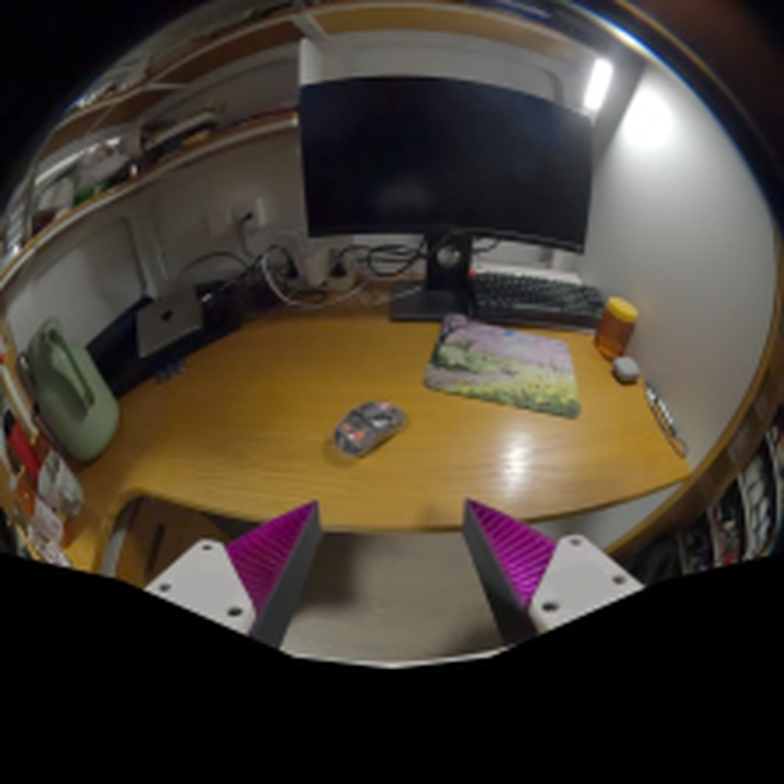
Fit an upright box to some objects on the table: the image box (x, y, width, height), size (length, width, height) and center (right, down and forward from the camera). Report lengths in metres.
- computer mouse: [332, 402, 74, 56], [0.095, 0.053, 0.033], [-0.027, 0.049, 0.400] m

